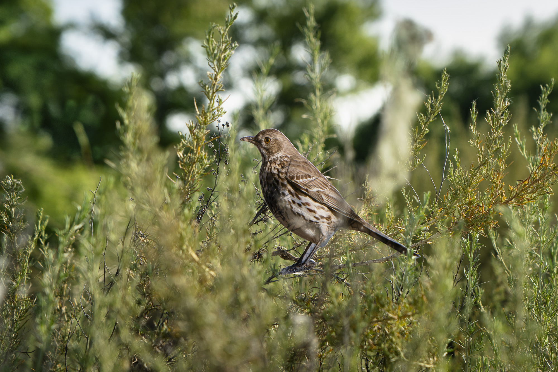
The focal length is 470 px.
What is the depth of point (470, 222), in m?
0.398
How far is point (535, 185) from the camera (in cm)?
39.7
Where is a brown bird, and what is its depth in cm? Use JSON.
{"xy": [305, 199], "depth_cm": 50.2}
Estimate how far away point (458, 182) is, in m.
0.395
